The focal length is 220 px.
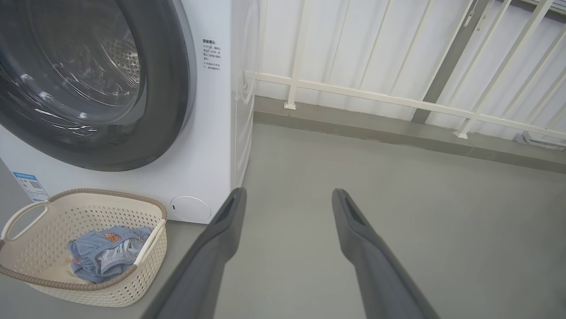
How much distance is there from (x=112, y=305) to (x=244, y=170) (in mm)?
495

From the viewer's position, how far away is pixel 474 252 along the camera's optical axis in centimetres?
66.8

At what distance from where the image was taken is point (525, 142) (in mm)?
1276

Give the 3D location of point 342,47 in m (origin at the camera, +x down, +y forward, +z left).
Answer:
(-0.570, 1.096, -0.309)

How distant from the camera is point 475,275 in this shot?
0.599 metres

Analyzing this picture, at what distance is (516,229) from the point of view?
769 mm

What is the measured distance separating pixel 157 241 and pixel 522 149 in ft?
5.952

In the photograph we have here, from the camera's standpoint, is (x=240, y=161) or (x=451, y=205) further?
(x=451, y=205)

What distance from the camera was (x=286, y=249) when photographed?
0.592m

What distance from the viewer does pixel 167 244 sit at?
0.559 m

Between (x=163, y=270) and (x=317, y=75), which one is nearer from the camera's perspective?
(x=163, y=270)

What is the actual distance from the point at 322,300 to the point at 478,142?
1309 mm

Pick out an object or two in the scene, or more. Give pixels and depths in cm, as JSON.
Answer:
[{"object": "white railing", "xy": [397, 100], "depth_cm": 117.3}]

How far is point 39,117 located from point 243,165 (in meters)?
0.477

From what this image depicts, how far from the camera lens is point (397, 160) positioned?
105.3 cm

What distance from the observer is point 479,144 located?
3.894ft

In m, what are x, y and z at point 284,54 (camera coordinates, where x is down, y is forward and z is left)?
(-0.545, 1.118, -0.020)

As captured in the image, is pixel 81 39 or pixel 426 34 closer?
pixel 81 39
